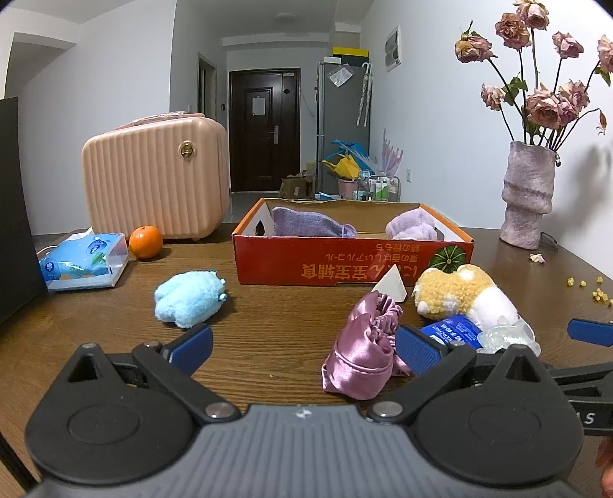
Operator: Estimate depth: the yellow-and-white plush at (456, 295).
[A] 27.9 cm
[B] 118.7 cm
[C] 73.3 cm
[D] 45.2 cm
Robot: A
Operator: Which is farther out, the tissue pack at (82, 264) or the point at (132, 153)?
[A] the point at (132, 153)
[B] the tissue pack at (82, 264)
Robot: A
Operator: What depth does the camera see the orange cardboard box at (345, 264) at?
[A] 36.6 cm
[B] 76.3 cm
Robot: A
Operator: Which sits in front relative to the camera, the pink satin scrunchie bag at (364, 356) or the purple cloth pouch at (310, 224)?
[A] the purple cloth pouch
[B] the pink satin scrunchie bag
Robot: B
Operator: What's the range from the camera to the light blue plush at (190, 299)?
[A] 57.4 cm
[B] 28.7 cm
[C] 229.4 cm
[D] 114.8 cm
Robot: B
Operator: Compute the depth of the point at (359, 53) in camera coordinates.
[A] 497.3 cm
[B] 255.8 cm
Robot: B
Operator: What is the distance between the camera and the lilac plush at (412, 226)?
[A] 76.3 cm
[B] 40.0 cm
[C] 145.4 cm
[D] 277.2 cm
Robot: B
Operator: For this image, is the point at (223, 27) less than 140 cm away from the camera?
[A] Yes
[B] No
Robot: B
